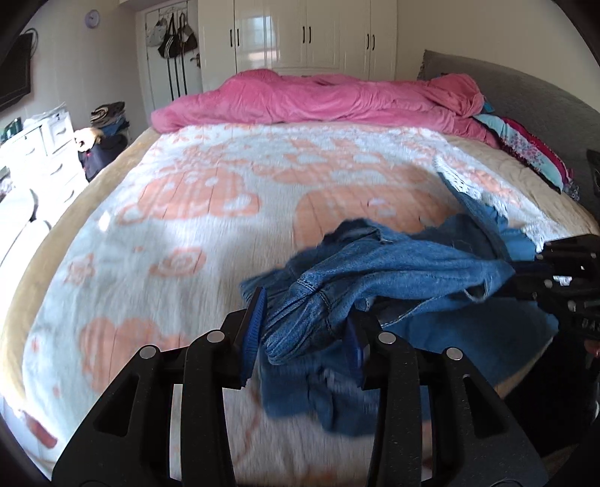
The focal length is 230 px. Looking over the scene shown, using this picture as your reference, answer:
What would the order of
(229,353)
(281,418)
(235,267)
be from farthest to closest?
(235,267) > (281,418) > (229,353)

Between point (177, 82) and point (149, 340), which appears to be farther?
point (177, 82)

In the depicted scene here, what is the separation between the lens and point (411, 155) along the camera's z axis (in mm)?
521

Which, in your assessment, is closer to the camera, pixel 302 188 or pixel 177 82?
pixel 302 188

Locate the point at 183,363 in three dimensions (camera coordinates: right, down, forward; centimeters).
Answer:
(-4.0, 4.3, 6.4)

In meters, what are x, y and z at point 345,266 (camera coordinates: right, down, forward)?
(0.021, 0.013, 0.104)

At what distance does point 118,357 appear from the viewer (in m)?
0.144

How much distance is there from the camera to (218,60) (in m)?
1.852

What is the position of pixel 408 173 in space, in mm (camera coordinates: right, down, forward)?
(229, -138, 435)

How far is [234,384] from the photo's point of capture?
0.062 m

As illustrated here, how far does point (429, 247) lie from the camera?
11.6cm

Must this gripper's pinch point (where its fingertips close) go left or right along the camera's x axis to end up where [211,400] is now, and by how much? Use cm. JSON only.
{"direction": "left", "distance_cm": 2.3}

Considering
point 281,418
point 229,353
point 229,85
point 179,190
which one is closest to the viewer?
point 229,353

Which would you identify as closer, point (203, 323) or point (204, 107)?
point (203, 323)

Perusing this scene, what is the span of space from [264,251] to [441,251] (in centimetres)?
19.0

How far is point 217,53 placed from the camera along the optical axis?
179.1 cm

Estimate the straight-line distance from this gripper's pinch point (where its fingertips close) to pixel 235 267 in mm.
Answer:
131

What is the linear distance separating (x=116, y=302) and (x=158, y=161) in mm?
422

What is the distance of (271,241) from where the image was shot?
10.77 inches

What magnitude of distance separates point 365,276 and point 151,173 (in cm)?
51.4

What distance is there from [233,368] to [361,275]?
69mm

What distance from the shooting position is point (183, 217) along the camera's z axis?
1.001ft

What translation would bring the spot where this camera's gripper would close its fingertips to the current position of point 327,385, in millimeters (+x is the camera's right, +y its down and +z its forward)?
(19, 65, 3)

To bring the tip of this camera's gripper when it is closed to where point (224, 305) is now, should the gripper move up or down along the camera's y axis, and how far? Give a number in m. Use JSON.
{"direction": "down", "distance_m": 0.028}

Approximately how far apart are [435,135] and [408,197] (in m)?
0.545

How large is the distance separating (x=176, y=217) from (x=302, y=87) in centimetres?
73.2

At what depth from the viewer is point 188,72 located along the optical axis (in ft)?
7.267
